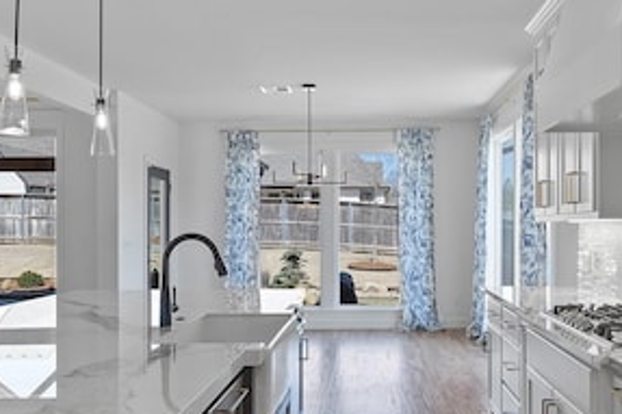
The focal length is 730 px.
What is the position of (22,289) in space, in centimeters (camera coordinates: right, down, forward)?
(-332, 97, 858)

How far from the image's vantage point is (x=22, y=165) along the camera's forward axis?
8.59 m

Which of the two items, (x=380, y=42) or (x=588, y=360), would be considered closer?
(x=588, y=360)

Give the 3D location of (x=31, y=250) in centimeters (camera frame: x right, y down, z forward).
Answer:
(-316, 51, 845)

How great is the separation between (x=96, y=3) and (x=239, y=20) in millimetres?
885

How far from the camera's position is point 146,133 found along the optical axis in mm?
8158

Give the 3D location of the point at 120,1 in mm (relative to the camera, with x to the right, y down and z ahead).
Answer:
(-1133, -1224, 4517)

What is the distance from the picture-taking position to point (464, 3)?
14.3 feet

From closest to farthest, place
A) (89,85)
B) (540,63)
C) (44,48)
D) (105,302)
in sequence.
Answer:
(105,302) < (540,63) < (44,48) < (89,85)

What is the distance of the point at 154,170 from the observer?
8439 millimetres

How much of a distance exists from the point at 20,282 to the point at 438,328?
4962mm

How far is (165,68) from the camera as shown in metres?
6.35

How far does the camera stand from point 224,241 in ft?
30.3

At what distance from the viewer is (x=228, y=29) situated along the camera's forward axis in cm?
509

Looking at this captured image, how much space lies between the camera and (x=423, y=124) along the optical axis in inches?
358

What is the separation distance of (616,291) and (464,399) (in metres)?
1.80

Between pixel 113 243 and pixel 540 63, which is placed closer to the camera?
pixel 540 63

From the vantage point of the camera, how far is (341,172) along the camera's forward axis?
9455 mm

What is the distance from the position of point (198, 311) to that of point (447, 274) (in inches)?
240

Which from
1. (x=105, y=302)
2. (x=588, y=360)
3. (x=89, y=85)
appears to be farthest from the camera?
(x=89, y=85)

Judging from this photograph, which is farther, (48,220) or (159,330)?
(48,220)

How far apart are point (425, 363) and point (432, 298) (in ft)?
7.06

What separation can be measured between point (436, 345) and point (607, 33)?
226 inches
